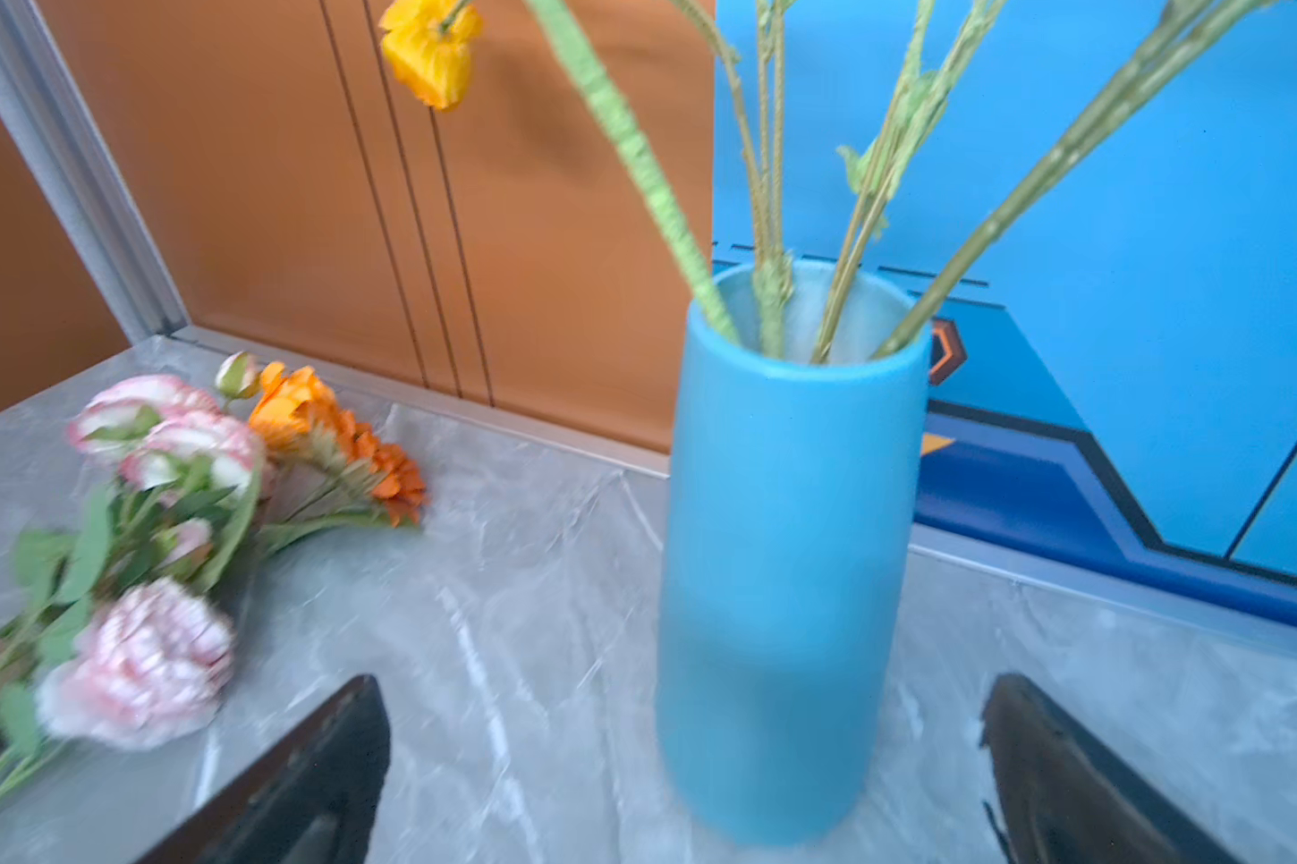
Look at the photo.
[INFO] object width the blue vase at (799, 443): 77 millimetres
[INFO] the blue vase at (799, 443) end-to-end length: 221 millimetres
[INFO] further back: the blue vase at (799, 443) or the large leaf at (89, 554): the large leaf
[INFO] the pink flower at (137, 693) depth (from camera): 270 millimetres
